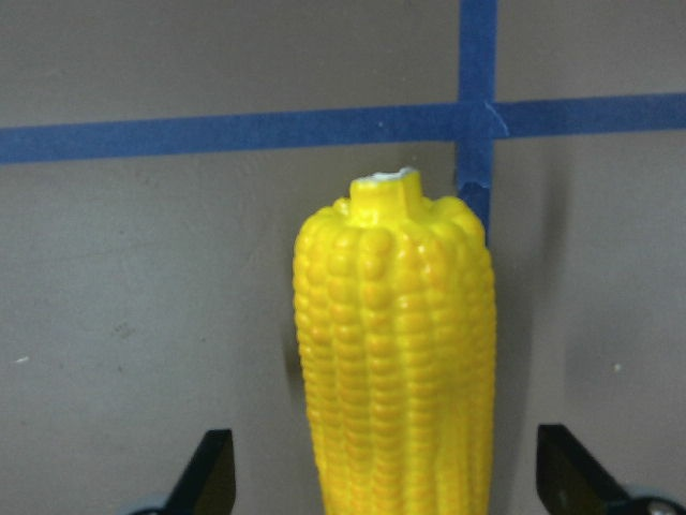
the camera and point (138, 191) more than 8.5 centimetres apart? Yes or no? Yes.
Give me the depth of point (279, 235). Answer in centimeters. 14.8 centimetres.
Tell me how far into the scene point (169, 487) sits, measured from the camera. Answer in centimeters. 17.6 centimetres.
